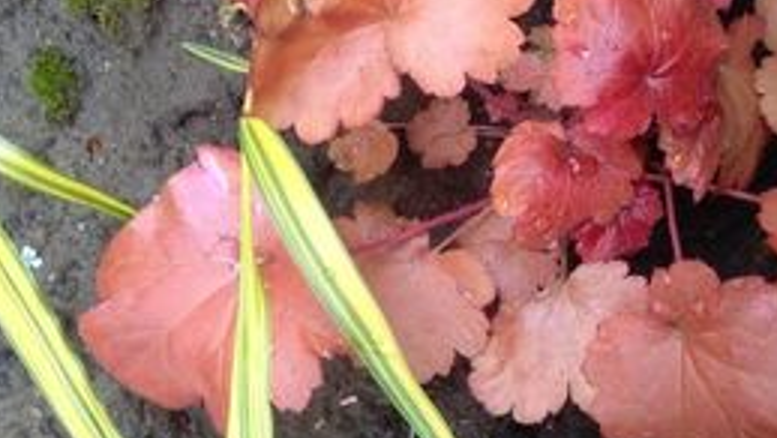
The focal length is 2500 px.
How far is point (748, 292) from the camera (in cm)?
65.8
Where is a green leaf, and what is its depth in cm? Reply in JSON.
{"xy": [7, 154], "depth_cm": 67.8}
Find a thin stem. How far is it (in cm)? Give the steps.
Location: (427, 226)
Edges: (355, 250), (487, 202)
Size in the image = √((487 - 355)² + (250 - 202)²) = 140 px
Actual size ≈ 4.0 cm
Depth = focal length · actual size / size in the image = 2500 · 4.0 / 140 = 71.4 cm
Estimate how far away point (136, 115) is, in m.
0.767
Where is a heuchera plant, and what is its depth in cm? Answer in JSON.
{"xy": [595, 157], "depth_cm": 67.9}
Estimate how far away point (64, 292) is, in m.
0.753
